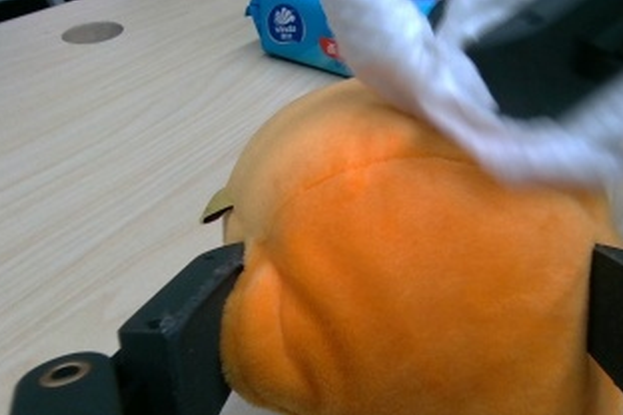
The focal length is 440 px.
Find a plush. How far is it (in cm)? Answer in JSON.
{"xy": [406, 310], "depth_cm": 7.3}
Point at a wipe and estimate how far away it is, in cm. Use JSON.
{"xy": [406, 58], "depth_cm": 7.5}
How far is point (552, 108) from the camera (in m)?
0.081
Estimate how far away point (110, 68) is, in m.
0.338
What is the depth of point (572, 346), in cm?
8.0
